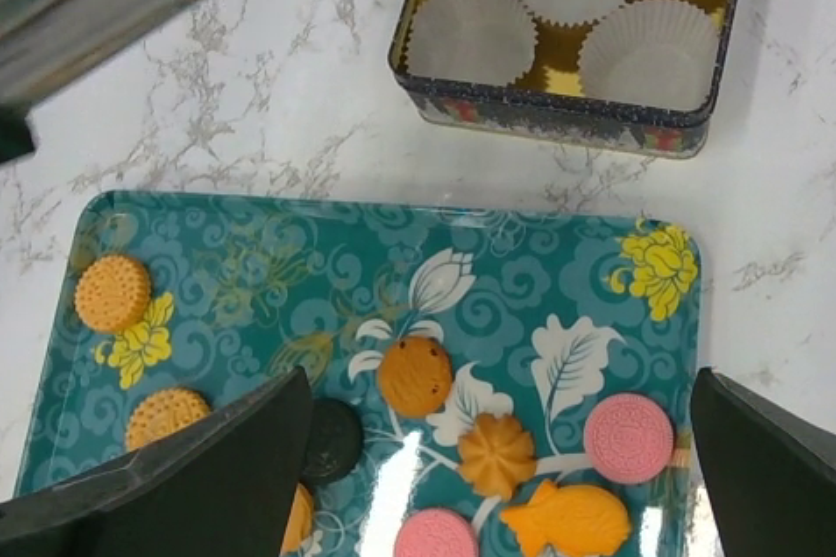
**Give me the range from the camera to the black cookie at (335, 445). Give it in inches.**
14.3 inches.

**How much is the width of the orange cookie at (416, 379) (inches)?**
1.6 inches.

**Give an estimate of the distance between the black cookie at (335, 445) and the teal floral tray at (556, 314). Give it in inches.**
5.4 inches.

